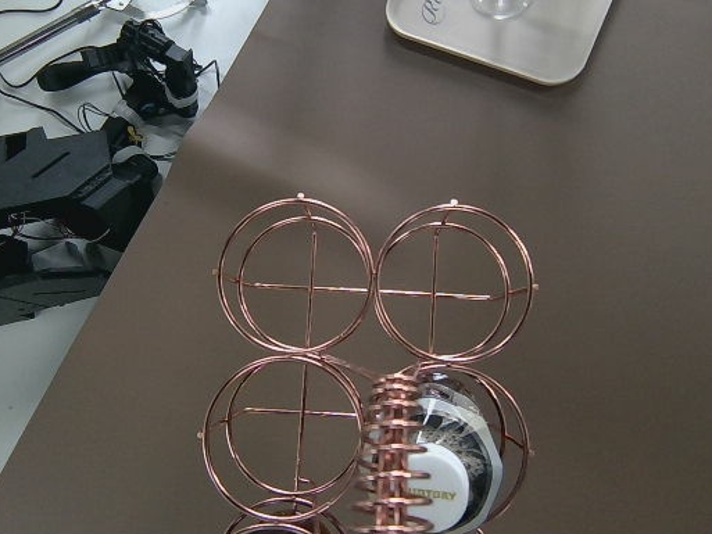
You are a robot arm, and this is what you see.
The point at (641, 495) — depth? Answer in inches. 23.4 in.
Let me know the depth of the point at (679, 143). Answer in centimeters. 65.7 cm.
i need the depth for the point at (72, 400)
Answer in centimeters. 66.6 cm.
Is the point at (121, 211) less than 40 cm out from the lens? No.
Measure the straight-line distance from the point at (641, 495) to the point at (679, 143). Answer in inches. 13.6 in.
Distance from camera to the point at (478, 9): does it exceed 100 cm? No.
